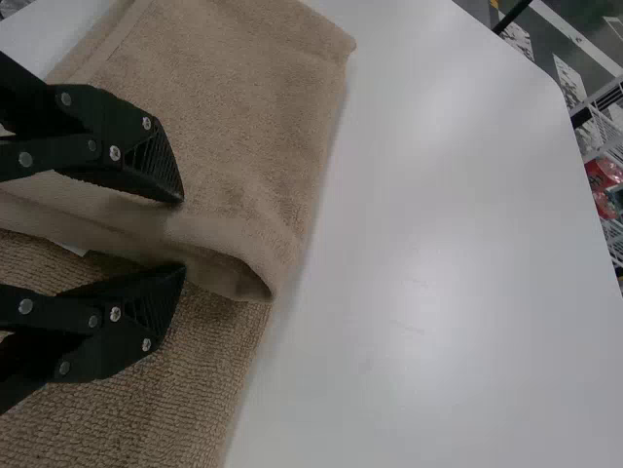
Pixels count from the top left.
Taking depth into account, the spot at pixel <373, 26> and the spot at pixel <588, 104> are 119 cm apart.
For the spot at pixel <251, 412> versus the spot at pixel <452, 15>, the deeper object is the spot at pixel <452, 15>.
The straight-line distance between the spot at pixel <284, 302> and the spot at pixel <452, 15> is 58 cm.
